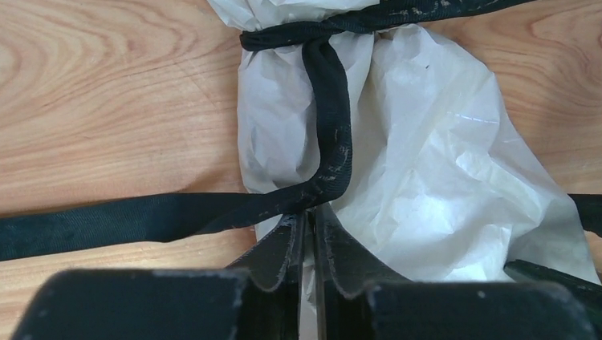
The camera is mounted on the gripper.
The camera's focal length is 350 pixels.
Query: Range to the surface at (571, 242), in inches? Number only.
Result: 6.2
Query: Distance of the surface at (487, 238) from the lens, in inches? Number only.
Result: 5.9
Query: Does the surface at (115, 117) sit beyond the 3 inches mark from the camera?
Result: yes
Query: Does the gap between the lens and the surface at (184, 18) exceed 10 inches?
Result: no
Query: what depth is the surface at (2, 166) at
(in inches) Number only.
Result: 6.2
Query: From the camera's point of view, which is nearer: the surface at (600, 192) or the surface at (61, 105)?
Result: surface at (61, 105)
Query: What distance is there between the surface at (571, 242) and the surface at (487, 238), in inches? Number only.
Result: 1.9
